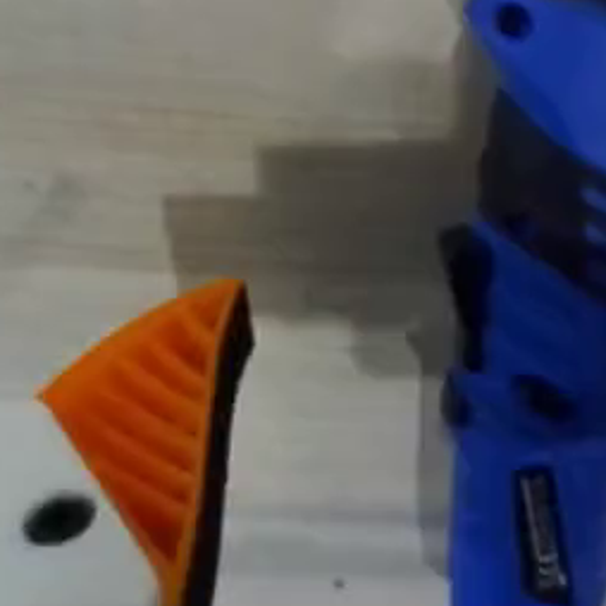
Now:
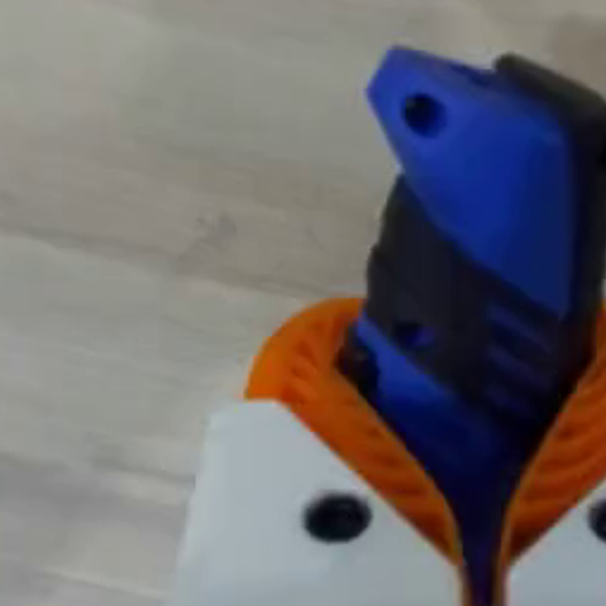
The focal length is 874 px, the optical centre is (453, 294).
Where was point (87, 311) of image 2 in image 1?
out of view
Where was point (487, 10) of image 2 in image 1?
out of view
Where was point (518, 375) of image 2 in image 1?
moved
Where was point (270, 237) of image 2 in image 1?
[142, 196]
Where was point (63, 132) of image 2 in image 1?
out of view
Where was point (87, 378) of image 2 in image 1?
out of view
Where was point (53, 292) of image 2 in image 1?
out of view
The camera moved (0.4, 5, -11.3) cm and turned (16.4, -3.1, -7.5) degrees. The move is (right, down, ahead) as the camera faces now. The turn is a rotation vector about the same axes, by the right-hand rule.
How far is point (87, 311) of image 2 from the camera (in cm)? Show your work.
Match in image 1: out of view, so can't triangulate
Depth: about 34.1 cm
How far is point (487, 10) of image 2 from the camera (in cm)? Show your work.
Match in image 1: out of view, so can't triangulate
Depth: about 30.0 cm
